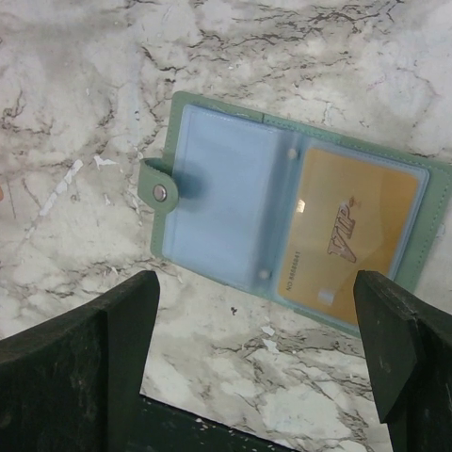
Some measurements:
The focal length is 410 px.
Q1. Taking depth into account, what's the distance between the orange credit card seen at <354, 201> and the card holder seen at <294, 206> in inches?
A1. 1.3 inches

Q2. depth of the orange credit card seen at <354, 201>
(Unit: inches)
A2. 8.0 inches

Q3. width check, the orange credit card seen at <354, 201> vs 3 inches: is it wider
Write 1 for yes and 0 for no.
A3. 0

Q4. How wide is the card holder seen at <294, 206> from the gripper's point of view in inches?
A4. 4.0 inches

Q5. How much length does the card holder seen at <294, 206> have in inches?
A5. 6.2 inches

